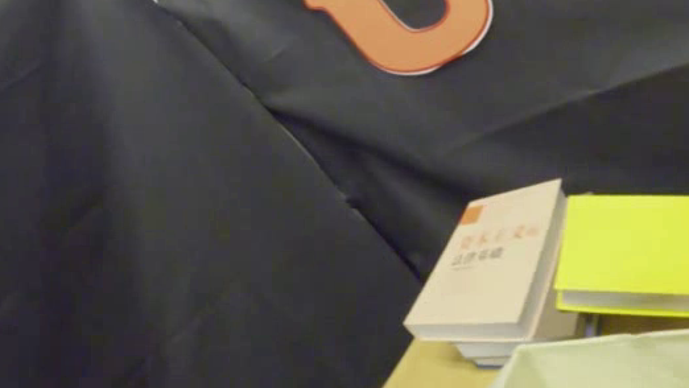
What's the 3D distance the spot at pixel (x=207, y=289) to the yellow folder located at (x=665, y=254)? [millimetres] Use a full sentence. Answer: The distance separating the spot at pixel (x=207, y=289) and the yellow folder located at (x=665, y=254) is roughly 782 mm.
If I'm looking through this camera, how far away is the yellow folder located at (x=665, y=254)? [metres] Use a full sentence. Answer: The yellow folder located at (x=665, y=254) appears at a camera distance of 0.345 m.
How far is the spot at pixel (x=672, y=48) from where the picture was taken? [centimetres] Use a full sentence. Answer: Seen from the camera, the spot at pixel (x=672, y=48) lies at a depth of 43.6 cm.
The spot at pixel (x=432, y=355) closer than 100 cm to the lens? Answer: yes
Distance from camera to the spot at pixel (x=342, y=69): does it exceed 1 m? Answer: no
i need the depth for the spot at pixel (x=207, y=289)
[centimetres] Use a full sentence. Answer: The z-distance from the camera to the spot at pixel (x=207, y=289) is 80.7 cm.
